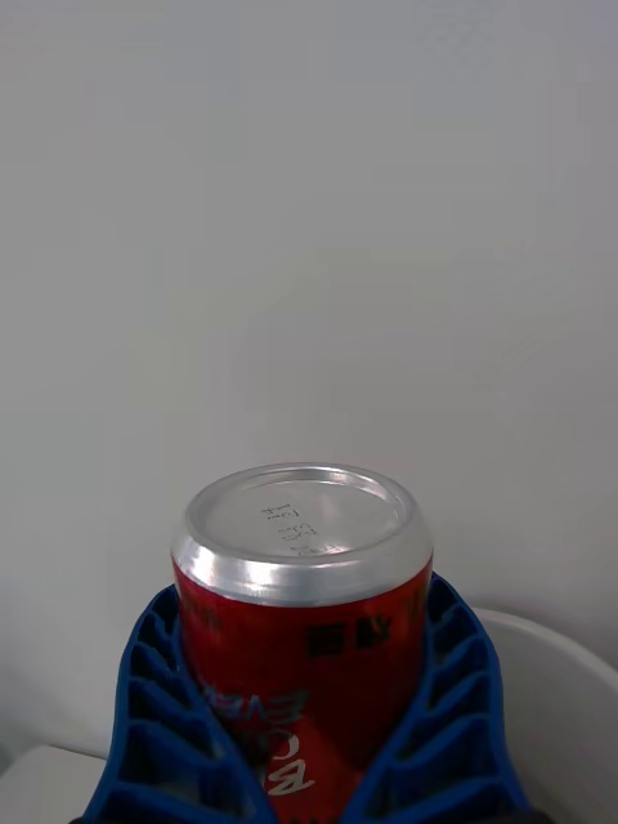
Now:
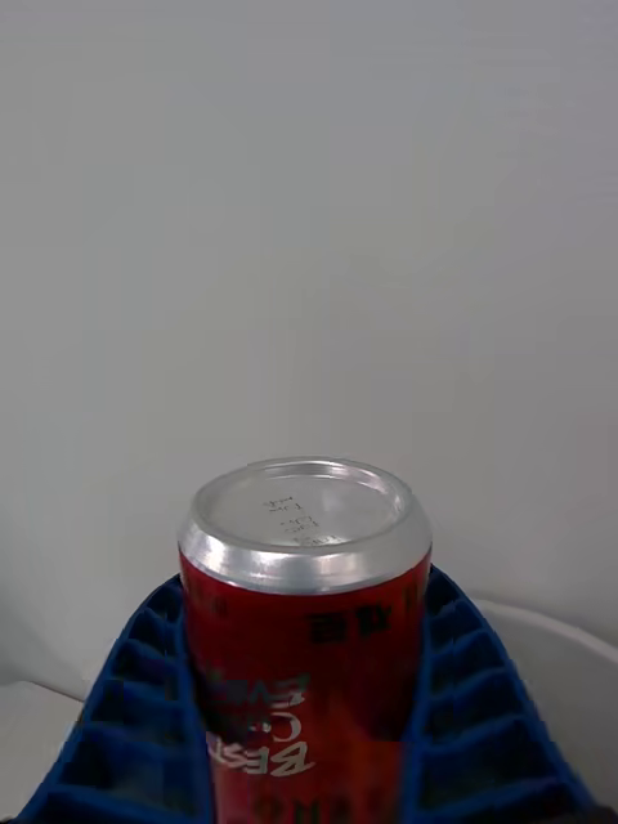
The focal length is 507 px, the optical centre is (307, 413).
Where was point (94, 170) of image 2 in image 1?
[33, 248]
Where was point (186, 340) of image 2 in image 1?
[139, 393]
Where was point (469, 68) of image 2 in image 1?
[345, 125]
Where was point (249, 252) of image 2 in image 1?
[182, 307]
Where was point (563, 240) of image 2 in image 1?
[455, 264]
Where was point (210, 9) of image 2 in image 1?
[113, 98]
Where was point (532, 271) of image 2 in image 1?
[434, 295]
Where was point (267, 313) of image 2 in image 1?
[207, 360]
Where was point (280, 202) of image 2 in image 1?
[202, 259]
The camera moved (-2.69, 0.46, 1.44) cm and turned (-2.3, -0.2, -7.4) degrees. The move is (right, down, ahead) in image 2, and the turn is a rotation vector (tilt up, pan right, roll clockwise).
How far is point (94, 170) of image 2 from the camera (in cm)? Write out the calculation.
Same point in image 1: (33, 248)
Lens distortion: small
Corrected for the turn = (33, 248) rotated by (2.3, 0.2, 7.4) degrees = (56, 191)
Shift in x = 56 - 94 = -38 px
Pixels from centre = 56 - 307 = -251 px
Depth = (focal length * move right - pixels from centre * move ahead) / shift = (507 * (-2.69) - (-251) * 1.44) / (-38) = (-1363.83 - (-361.44)) / (-38) = -1002.39 / (-38) = 26.4 cm
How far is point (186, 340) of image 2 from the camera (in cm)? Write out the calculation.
Same point in image 1: (139, 393)
Lens distortion: small
Corrected for the turn = (139, 393) rotated by (2.3, 0.2, 7.4) degrees = (146, 351)
Shift in x = 146 - 186 = -40 px
Pixels from centre = 146 - 307 = -161 px
Depth = (focal length * move right - pixels from centre * move ahead) / shift = (507 * (-2.69) - (-161) * 1.44) / (-40) = (-1363.83 - (-231.84)) / (-40) = -1131.99 / (-40) = 28.3 cm
